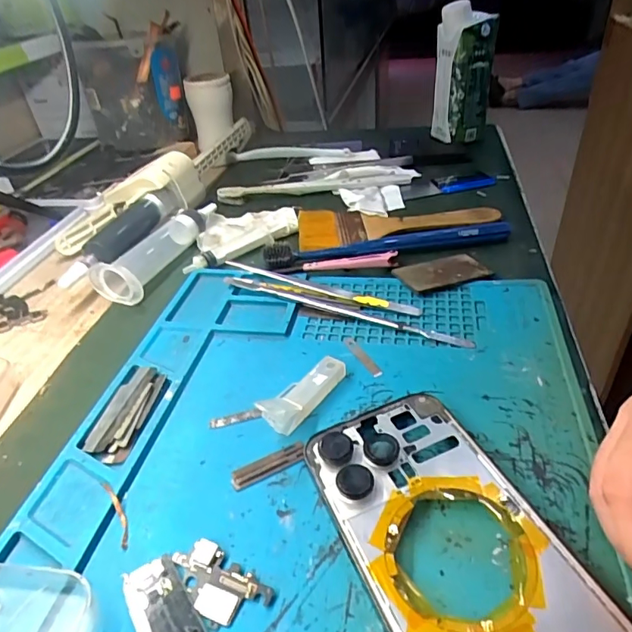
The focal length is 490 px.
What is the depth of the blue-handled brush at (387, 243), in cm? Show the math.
Edges: (264, 257), (509, 232)
Real size across the view ≈ 18.5 cm
Apparent size = √((509 - 264)² + (257 - 232)²) = 246 px
Distance = focal length × real size / apparent size = 490 × 18.5 / 246 = 36.8 cm
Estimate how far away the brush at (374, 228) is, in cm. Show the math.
Edges: (297, 221), (500, 219)
Real size across the view ≈ 16.9 cm
Apparent size = √((500 - 297)² + (221 - 219)²) = 203 px
Distance = focal length × real size / apparent size = 490 × 16.9 / 203 = 40.8 cm
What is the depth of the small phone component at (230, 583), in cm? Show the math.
Edges: (193, 544), (269, 605)
Real size across the view ≈ 3.7 cm
Apparent size = √((269 - 193)² + (605 - 544)²) = 97 px
Distance = focal length × real size / apparent size = 490 × 3.7 / 97 = 18.7 cm
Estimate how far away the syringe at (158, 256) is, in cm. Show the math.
Edges: (92, 287), (216, 209)
Real size across the view ≈ 11.7 cm
Apparent size = √((216 - 92)² + (287 - 209)²) = 146 px
Distance = focal length × real size / apparent size = 490 × 11.7 / 146 = 39.3 cm
